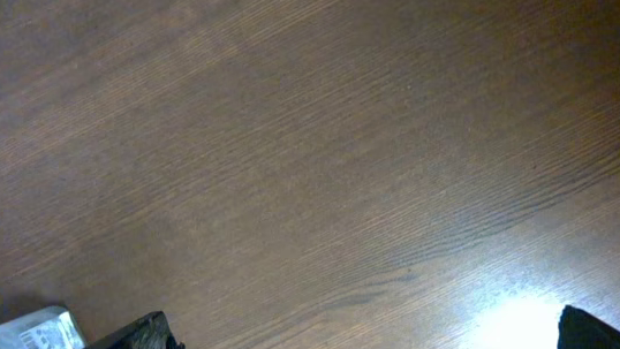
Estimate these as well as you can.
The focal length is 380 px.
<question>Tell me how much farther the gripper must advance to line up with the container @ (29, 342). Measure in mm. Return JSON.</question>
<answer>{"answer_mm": 150}</answer>
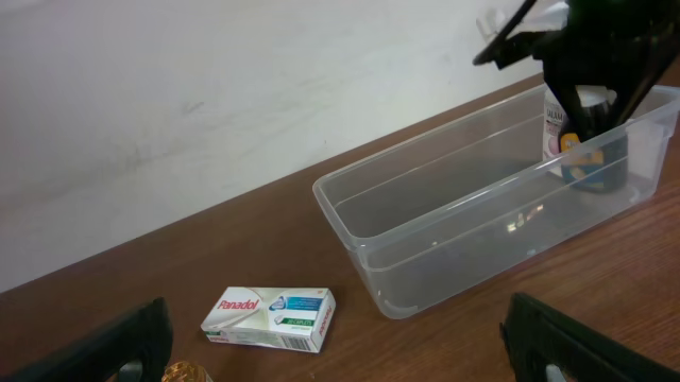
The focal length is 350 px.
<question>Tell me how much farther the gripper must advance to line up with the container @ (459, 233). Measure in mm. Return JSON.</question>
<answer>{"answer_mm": 157}</answer>
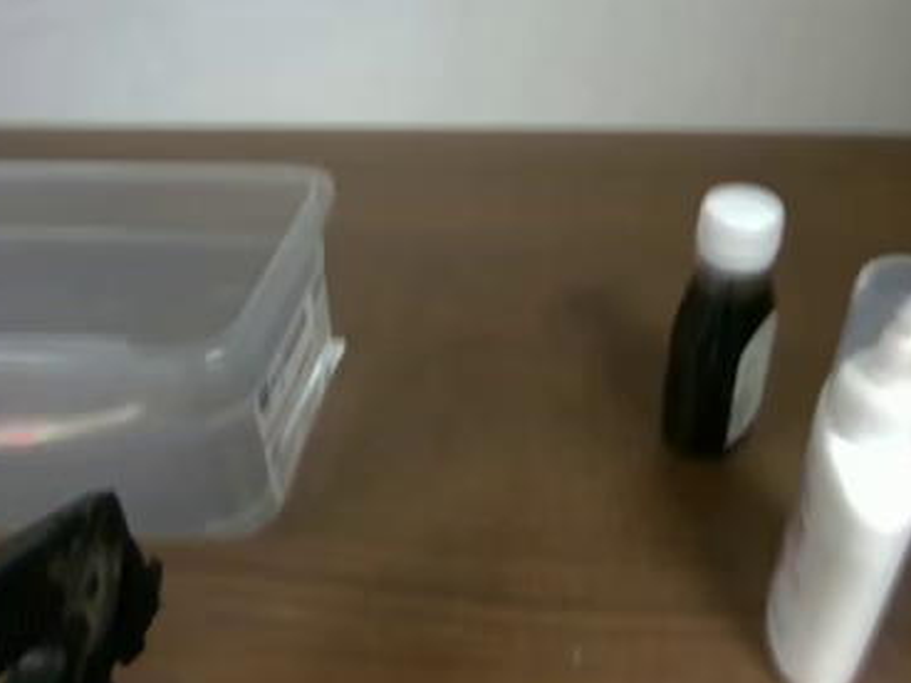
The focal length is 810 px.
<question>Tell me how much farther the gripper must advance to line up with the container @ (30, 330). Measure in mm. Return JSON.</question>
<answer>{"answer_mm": 287}</answer>
